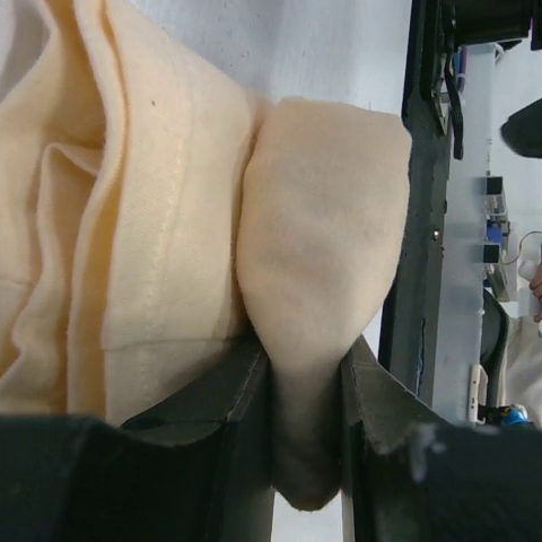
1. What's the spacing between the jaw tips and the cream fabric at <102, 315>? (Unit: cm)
7.7 centimeters
